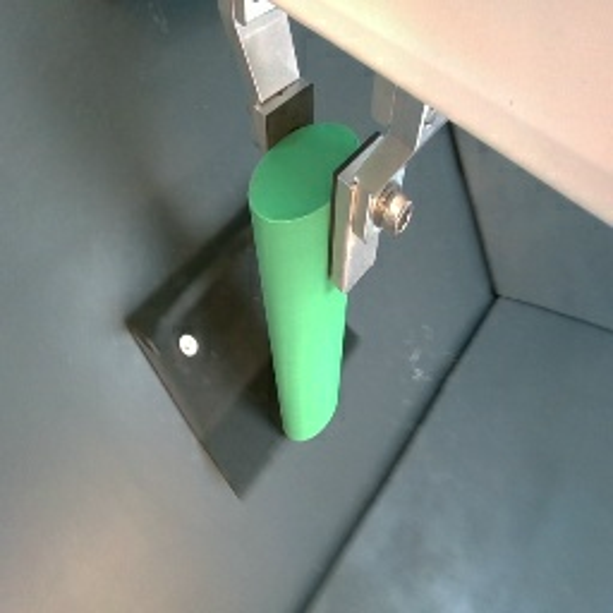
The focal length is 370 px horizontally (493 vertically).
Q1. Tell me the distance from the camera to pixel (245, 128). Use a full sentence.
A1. The distance from the camera to pixel (245, 128) comes out to 26 centimeters.

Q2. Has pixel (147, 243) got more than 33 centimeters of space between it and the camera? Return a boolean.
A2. False

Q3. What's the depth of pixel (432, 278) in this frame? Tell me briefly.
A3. The distance from the camera to pixel (432, 278) is 38 centimeters.

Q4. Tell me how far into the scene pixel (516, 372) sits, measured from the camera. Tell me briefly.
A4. Pixel (516, 372) is at a depth of 39 centimeters.

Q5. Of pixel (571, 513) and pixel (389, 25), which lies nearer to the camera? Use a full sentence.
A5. The nearer to the camera, of pixel (571, 513) and pixel (389, 25), is pixel (389, 25).

